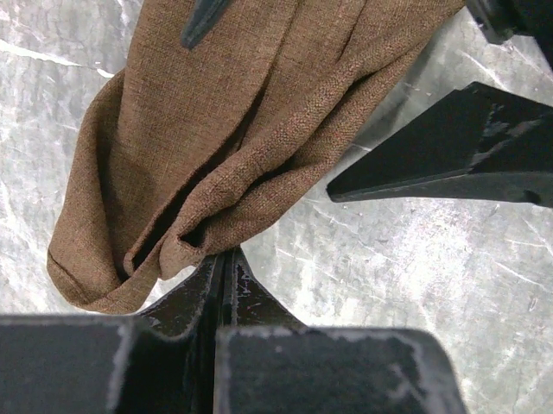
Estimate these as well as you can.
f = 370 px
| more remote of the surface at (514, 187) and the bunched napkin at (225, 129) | The bunched napkin at (225, 129) |
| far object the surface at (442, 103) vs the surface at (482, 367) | The surface at (482, 367) |
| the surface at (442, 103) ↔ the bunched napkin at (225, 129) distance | 4 inches |
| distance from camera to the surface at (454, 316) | 8 inches |
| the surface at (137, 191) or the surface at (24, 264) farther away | The surface at (24, 264) |
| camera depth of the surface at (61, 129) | 8 inches |
